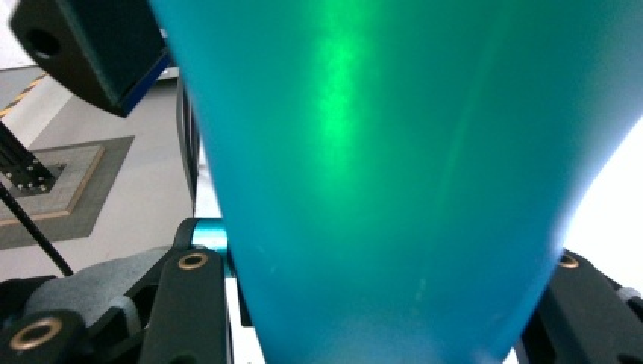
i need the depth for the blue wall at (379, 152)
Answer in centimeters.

4.3cm.

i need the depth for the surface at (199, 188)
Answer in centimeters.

32.6cm.

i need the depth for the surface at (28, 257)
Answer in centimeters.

107.6cm.

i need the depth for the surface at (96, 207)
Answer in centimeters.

120.0cm.

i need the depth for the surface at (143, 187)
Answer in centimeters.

126.9cm.

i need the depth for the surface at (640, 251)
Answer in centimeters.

24.0cm.

